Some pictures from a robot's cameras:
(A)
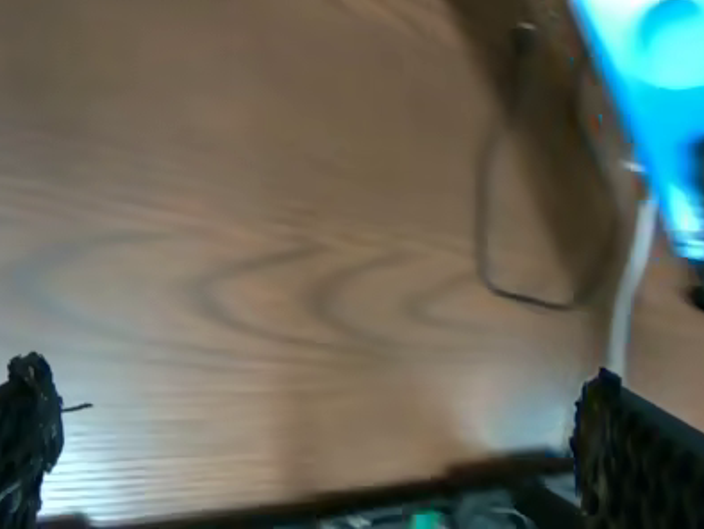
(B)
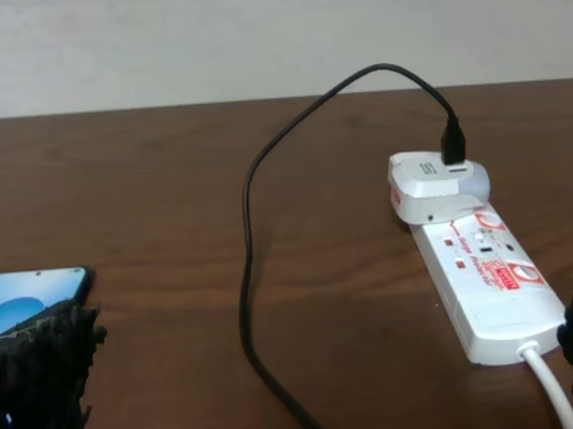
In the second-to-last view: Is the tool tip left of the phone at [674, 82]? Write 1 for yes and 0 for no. 1
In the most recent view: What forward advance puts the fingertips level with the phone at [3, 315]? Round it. It's 7 inches.
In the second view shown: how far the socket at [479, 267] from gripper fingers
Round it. Estimated at 10 inches.
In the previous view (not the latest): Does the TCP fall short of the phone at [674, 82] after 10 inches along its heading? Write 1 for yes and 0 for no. 0
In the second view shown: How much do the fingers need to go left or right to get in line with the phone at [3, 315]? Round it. About 8 inches left, I think.
